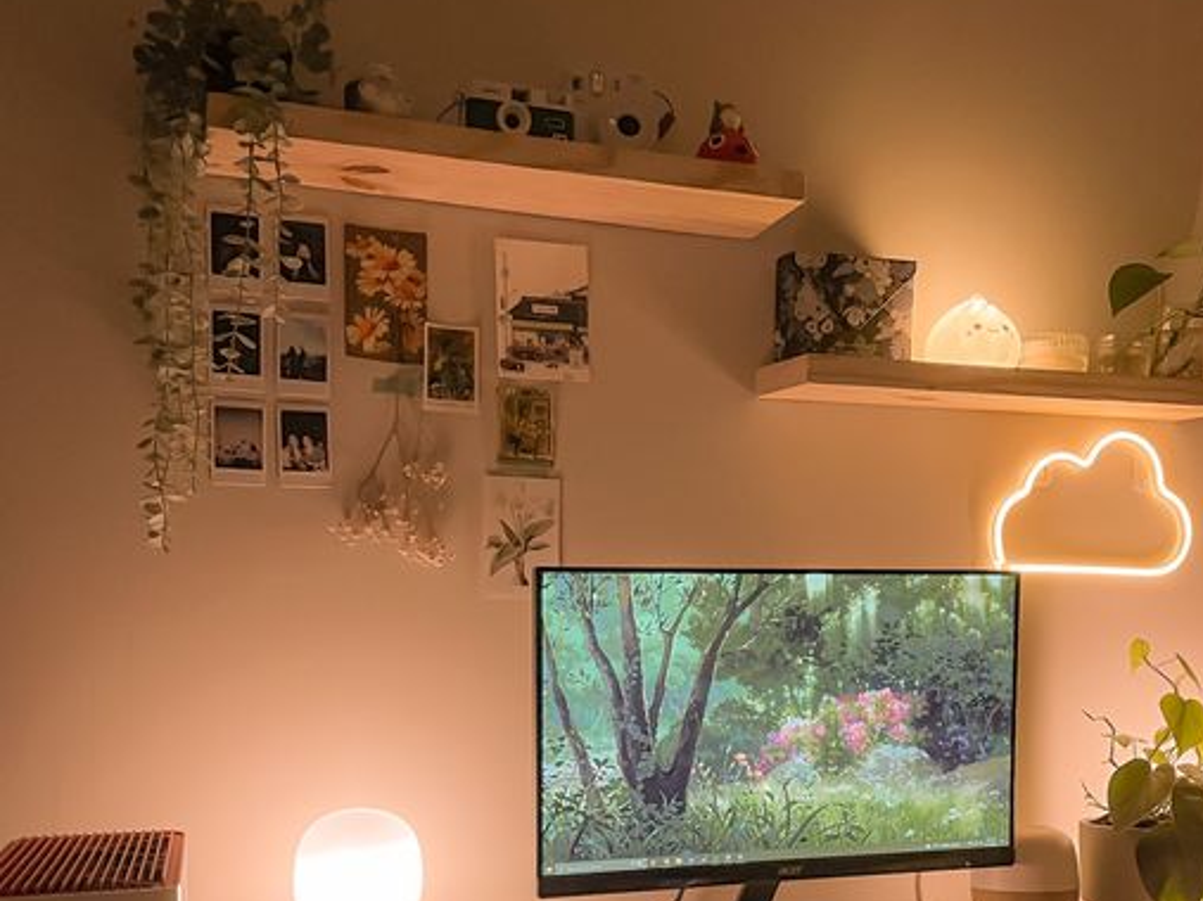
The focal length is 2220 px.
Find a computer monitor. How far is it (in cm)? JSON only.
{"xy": [772, 724], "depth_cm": 220.4}
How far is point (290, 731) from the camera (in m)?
2.194
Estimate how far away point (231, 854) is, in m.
2.177
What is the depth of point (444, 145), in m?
2.057
